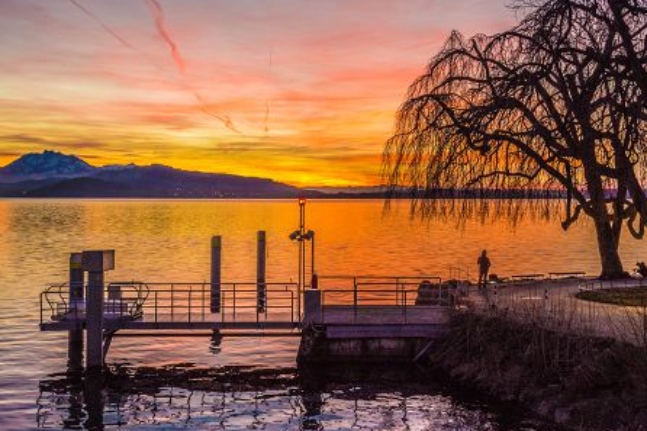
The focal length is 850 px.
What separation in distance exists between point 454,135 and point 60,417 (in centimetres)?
1502

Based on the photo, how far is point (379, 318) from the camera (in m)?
31.4

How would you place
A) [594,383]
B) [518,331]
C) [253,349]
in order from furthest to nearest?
[253,349] > [518,331] > [594,383]

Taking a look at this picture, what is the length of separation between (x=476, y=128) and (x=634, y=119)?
17.6 ft

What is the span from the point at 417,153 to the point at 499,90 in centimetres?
358

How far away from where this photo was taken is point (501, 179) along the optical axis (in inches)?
1136

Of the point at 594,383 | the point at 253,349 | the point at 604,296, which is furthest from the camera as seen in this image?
the point at 253,349

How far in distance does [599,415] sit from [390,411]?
6257mm

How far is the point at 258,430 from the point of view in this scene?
76.2 ft

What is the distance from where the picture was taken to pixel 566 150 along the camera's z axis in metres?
29.3

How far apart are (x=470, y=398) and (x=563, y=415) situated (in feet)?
13.7

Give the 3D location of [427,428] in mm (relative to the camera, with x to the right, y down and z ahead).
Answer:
(2694, 5509, 22258)

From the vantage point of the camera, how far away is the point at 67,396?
27631 millimetres

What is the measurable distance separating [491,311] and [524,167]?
5.19m

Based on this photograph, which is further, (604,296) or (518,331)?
(604,296)

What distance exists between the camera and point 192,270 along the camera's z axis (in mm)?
73794

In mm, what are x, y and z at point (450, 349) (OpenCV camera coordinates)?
(4219, 4421, 28356)

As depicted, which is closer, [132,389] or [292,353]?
[132,389]

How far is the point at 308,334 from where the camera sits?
30428mm

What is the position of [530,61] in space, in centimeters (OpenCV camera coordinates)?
(704, -524, 2849)

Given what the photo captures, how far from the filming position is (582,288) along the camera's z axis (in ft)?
115

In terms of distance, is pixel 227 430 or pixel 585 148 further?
pixel 585 148

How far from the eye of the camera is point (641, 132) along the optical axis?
85.2 feet
